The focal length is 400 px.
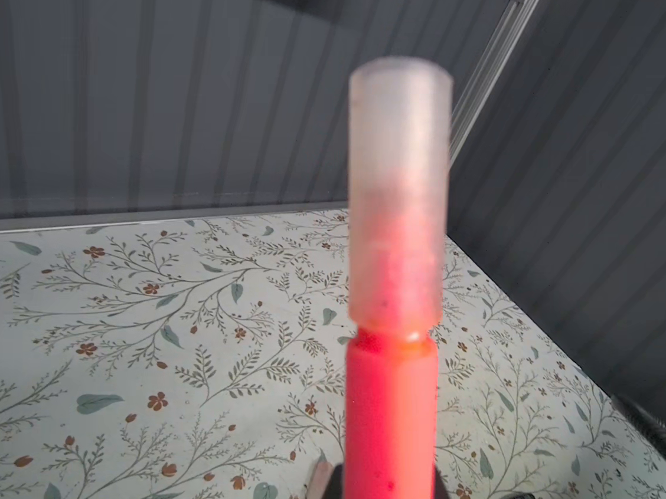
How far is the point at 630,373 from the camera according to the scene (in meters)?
0.604

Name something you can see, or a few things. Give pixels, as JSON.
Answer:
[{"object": "pink-red pen", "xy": [388, 425]}, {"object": "loose pale cap", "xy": [317, 487]}, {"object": "translucent pen cap", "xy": [397, 186]}]

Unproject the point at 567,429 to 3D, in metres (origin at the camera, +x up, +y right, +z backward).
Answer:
(-0.232, 0.322, -0.506)

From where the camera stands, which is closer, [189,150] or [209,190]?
[189,150]

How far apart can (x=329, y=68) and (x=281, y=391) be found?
0.423m

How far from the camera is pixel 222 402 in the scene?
1.276 ft

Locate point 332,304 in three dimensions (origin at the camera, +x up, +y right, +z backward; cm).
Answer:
(-7.0, 0.2, -53.7)

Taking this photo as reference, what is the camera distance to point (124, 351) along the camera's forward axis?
397mm

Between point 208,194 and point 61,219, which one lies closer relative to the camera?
point 61,219

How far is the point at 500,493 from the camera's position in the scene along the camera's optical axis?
0.406m

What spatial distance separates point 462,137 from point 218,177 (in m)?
0.499

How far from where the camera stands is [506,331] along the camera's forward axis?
62.3 centimetres

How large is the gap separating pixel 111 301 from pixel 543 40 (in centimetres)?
76.0

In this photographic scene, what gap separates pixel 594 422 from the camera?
0.535 metres

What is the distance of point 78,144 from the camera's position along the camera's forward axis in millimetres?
485

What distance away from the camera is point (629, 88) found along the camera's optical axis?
578 millimetres

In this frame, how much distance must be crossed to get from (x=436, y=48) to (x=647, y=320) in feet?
1.794
